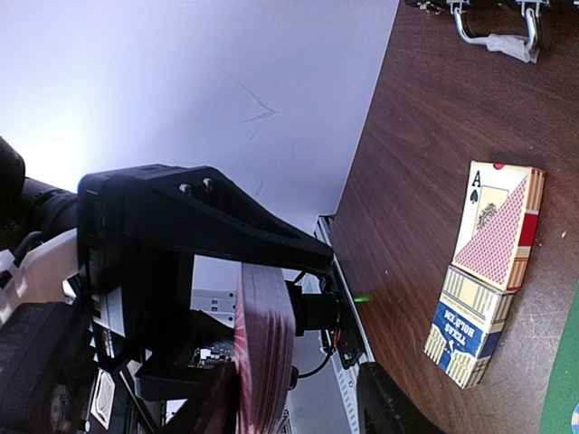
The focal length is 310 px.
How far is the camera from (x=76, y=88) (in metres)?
0.426

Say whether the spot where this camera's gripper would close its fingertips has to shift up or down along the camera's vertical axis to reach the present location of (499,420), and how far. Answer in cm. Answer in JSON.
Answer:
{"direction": "down", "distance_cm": 11.2}

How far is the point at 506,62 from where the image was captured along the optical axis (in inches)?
7.90

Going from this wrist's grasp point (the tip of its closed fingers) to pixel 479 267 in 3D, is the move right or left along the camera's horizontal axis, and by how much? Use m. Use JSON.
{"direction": "right", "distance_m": 0.144}

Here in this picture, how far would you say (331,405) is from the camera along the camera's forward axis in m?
0.482

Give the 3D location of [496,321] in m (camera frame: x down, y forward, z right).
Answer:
(0.081, 0.190, 0.155)

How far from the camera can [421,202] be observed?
1.073ft

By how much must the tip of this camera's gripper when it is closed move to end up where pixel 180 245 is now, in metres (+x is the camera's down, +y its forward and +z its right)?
(-0.044, 0.010, -0.041)

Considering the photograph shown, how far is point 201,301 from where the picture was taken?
0.413 m

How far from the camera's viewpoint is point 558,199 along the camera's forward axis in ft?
0.521

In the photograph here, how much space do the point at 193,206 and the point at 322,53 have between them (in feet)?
1.436

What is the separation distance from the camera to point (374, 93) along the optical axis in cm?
44.9

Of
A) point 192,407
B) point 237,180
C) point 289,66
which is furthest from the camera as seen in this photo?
point 237,180

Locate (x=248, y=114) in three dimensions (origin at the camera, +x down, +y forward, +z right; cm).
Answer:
(-17.3, 50.6, -7.9)

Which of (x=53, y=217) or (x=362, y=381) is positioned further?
(x=53, y=217)

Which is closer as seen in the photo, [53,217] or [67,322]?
[67,322]

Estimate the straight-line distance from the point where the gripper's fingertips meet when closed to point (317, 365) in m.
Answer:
0.549

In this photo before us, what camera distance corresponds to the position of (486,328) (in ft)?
0.631

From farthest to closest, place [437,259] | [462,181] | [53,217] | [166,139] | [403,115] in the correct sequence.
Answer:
1. [166,139]
2. [403,115]
3. [437,259]
4. [462,181]
5. [53,217]

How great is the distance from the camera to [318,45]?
0.438m

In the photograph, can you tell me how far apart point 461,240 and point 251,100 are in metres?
0.399

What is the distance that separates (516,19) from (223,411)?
330 mm

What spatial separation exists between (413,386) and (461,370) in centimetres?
10.4

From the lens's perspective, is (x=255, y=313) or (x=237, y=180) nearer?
(x=255, y=313)

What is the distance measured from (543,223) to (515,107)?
0.099 meters

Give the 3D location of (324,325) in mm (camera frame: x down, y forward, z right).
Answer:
(180, 476, 49)
